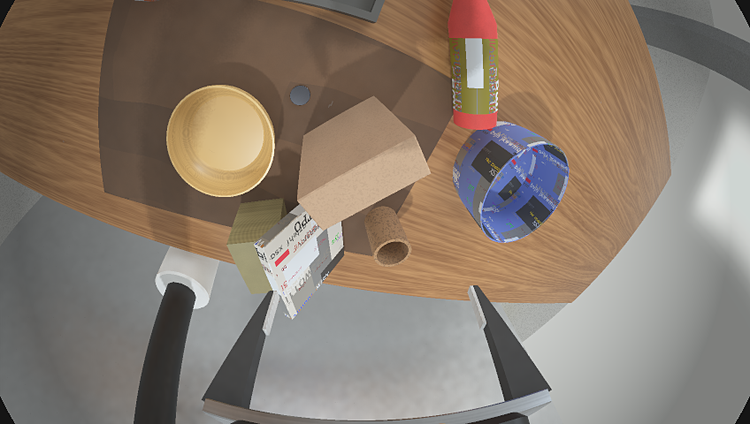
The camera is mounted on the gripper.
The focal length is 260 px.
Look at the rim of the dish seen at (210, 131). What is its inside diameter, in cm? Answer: 10.0 cm
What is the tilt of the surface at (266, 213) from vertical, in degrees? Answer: 0 degrees
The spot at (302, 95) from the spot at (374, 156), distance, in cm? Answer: 11.9 cm
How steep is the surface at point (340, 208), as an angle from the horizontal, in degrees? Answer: 0 degrees
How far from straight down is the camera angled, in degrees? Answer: 38 degrees
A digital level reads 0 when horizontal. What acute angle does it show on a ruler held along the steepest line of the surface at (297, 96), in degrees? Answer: 0 degrees
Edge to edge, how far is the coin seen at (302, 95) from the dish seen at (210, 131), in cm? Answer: 2.5 cm
